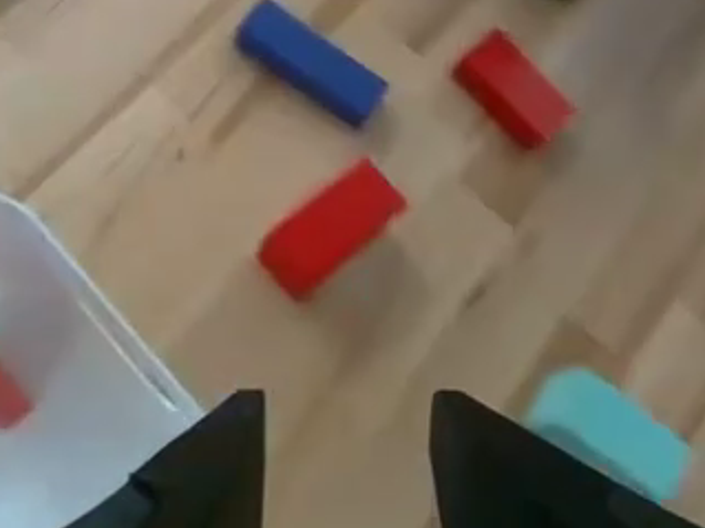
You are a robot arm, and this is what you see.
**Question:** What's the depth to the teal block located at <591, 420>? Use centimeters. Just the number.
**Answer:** 30.7

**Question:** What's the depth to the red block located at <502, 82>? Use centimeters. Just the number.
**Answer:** 36.1

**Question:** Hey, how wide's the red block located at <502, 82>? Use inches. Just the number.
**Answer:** 1.2

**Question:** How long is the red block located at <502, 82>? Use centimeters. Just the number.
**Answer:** 5.9

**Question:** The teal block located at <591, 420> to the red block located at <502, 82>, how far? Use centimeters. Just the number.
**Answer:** 17.2

